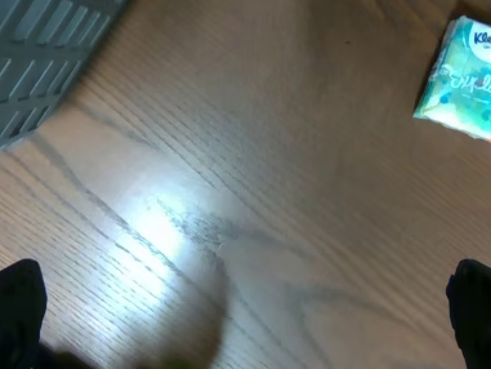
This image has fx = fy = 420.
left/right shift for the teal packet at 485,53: right by 16.4 centimetres
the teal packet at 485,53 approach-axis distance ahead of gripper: 20.7 centimetres
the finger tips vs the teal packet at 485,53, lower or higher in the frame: lower
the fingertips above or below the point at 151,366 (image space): above
